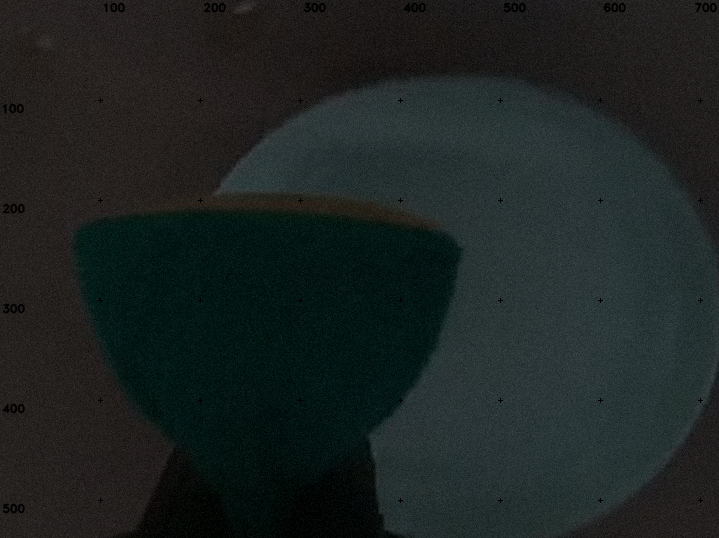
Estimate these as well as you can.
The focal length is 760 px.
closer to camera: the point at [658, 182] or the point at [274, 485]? The point at [274, 485] is closest.
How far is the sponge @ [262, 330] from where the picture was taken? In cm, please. About 12.0 cm.
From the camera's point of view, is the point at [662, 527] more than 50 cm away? No.
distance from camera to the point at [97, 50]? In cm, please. Its depth is about 25.1 cm.
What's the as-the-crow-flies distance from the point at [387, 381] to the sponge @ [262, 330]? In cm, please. Looks like 2.3 cm.
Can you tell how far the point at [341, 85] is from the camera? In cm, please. I'd say 24.8 cm.
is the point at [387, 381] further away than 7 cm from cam Yes.
